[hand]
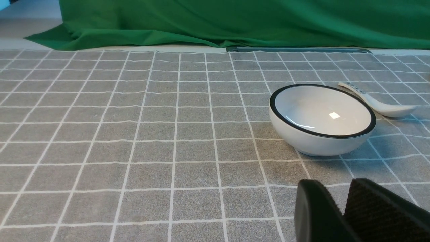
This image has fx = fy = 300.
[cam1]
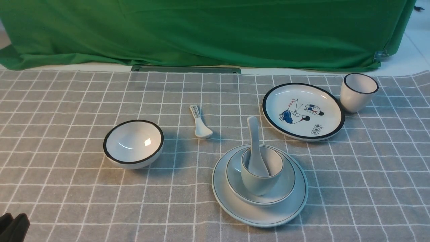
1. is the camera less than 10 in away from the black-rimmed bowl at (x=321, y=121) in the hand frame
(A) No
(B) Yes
A
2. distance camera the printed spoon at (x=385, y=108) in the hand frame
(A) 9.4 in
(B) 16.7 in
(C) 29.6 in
B
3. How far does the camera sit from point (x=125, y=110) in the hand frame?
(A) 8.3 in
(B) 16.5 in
B
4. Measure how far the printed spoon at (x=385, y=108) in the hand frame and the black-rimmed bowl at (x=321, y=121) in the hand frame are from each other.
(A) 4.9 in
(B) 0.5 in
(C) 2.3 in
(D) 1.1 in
A
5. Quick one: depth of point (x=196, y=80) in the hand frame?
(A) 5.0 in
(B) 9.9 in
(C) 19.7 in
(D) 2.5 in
C
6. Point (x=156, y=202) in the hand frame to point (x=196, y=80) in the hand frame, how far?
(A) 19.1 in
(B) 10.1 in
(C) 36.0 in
B
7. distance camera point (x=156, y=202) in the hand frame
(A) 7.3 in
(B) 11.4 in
B
